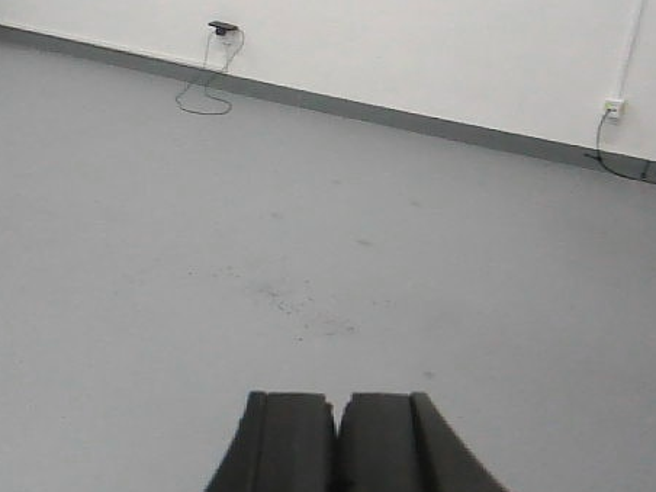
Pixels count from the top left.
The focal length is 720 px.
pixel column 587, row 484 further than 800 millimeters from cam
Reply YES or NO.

YES.

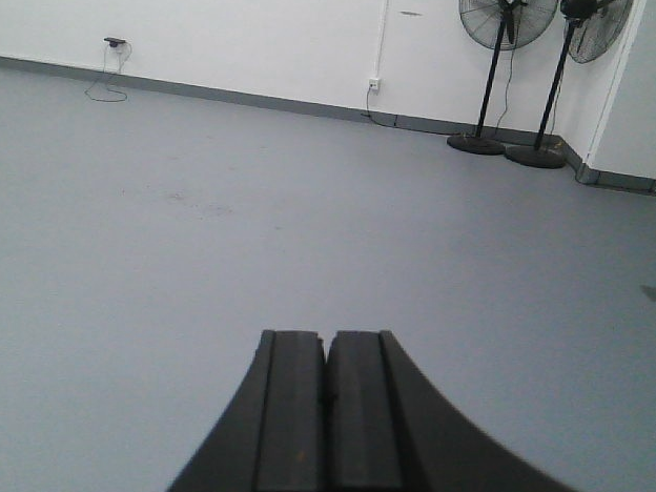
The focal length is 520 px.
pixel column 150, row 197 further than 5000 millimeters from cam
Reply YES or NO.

NO.

